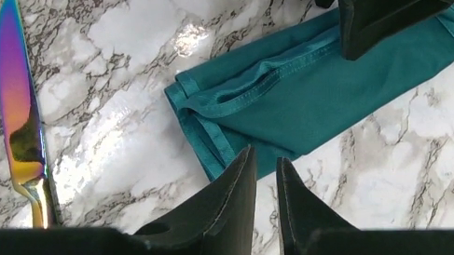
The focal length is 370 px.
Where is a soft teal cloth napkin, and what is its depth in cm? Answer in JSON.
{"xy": [282, 94], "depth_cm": 25.5}
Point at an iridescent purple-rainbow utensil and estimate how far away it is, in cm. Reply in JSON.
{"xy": [19, 110], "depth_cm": 21.3}
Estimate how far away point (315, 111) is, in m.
0.266
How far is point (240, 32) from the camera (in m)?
0.262
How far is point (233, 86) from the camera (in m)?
0.239
